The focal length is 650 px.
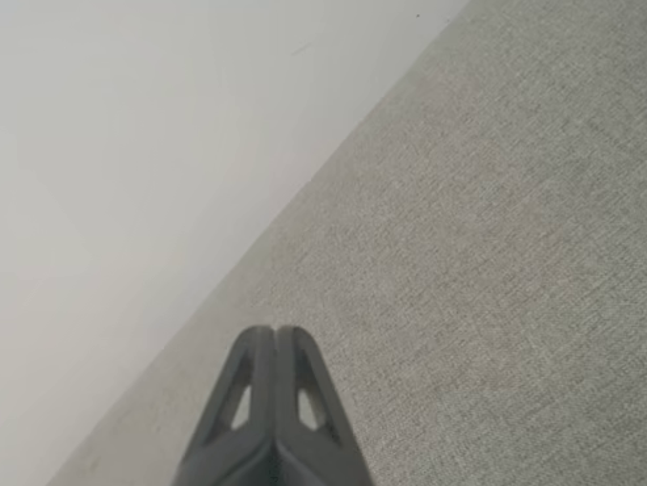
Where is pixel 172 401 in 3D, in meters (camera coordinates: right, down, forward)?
(-0.096, 0.101, 0.408)

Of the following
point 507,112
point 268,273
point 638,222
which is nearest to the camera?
point 638,222

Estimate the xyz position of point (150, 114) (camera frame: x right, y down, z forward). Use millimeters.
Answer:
(-136, -100, 498)

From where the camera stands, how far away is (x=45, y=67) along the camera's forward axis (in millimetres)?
462

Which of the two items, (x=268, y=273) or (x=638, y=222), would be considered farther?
(x=268, y=273)

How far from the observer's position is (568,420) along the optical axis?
7.34 inches

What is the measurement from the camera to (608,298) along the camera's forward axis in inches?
7.73

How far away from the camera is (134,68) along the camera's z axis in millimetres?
481

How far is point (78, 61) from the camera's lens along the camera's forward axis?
0.47 metres

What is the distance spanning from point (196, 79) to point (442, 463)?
373 mm

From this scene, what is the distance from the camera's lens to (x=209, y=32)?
1.594 feet

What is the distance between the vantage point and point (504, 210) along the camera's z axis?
0.817ft

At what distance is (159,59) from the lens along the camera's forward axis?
483mm

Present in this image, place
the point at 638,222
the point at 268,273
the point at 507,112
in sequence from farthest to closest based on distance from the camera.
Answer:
the point at 268,273, the point at 507,112, the point at 638,222

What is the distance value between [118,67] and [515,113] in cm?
31.8

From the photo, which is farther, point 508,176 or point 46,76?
point 46,76

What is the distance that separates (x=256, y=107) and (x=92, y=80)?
129mm

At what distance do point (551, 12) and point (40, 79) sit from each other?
13.99 inches

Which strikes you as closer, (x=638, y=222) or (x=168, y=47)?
(x=638, y=222)

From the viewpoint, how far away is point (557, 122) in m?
0.25

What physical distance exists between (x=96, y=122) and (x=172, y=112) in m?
0.06

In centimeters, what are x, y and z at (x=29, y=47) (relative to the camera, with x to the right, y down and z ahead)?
(-21.4, -14.2, 45.4)

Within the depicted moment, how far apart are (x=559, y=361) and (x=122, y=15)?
0.40 meters
